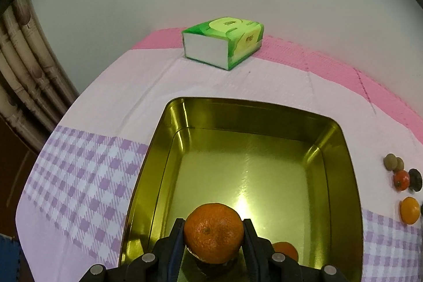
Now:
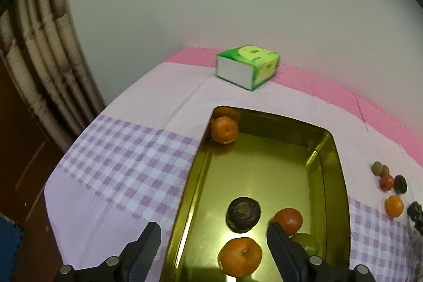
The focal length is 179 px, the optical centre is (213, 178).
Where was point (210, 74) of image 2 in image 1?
[179, 56]
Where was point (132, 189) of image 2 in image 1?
[85, 220]
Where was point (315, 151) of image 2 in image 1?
[318, 147]
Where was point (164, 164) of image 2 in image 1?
[117, 185]
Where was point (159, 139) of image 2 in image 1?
[111, 151]
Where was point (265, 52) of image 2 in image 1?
[243, 22]
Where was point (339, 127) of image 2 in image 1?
[342, 110]
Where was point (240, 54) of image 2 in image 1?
[212, 27]
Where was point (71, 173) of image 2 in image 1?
[34, 201]
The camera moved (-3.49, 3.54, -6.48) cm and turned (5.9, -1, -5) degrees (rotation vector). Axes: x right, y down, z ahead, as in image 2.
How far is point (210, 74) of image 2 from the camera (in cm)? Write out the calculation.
Match in image 1: (179, 56)
Lens distortion: too large to triangulate
Depth by eye ≈ 37.1 cm
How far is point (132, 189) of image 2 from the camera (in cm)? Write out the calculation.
Match in image 1: (85, 220)
Lens distortion: too large to triangulate
Depth by eye ≈ 21.9 cm
